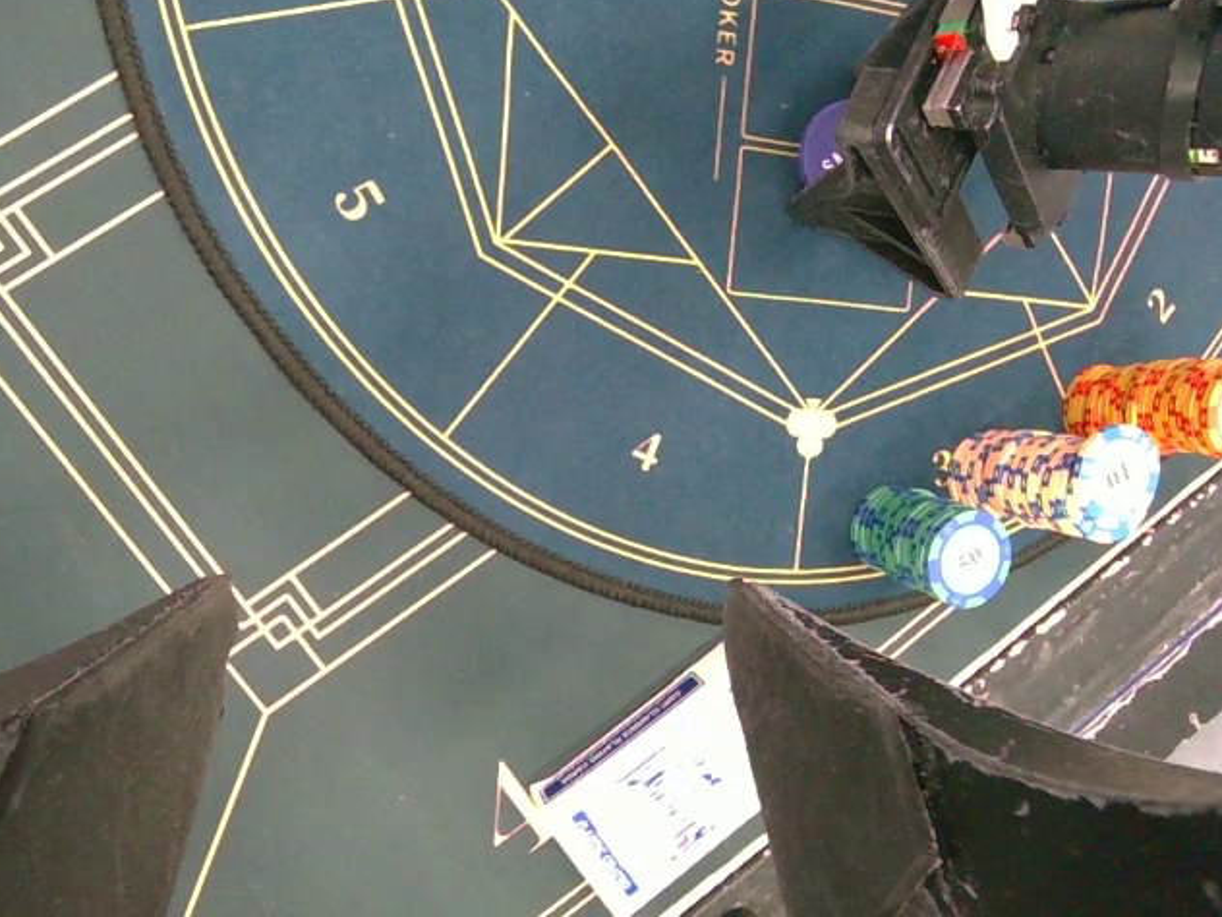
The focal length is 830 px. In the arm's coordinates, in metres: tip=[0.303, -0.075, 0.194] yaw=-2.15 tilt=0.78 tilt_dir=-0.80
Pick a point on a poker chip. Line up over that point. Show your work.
Poker chip: at (934, 540)
Going straight down, the gripper lands at: (398, 484)
Offset right in the image ≈ 0.205 m
Offset up in the image ≈ -0.020 m
Image right, in the arm's axes = (cos(yaw), sin(yaw)) = (cos(-2.15), sin(-2.15)) = (-0.547, -0.837)
Image up, in the arm's axes = (-sin(yaw), cos(yaw)) = (0.837, -0.547)
Move = offset right × image right + offset up × image up = 0.205 × (-0.547, -0.837) + (-0.020) × (0.837, -0.547) = (-0.129, -0.161) m
New position = tip + move = (0.303, -0.075) + (-0.129, -0.161) = (0.174, -0.236) m
Length of the move = √((-0.129)² + (-0.161)²) = 0.206 m
Lined up before the move (within 0.02 m)? 0.206 ≥ 0.02, so no
